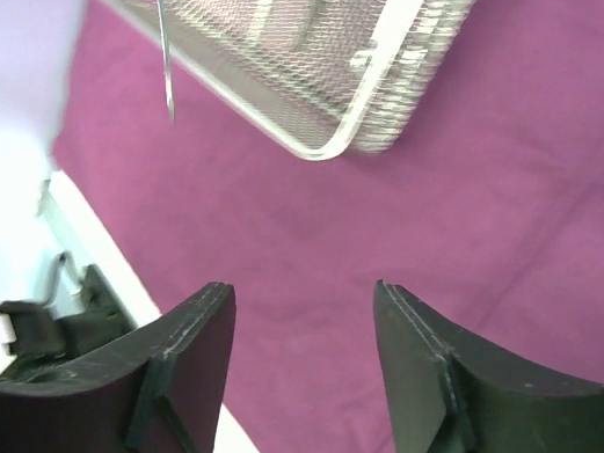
Question: Estimate the real-world distance between the spot at (x=516, y=9) and the spot at (x=546, y=155). Answer in inches.
Answer: 3.3 inches

Question: camera-to-spot at (x=275, y=132) minus camera-to-spot at (x=507, y=375) in inches?
Answer: 8.7 inches

Question: For this image, determine the depth of the spot at (x=516, y=9). Answer in inches.
Answer: 10.1 inches

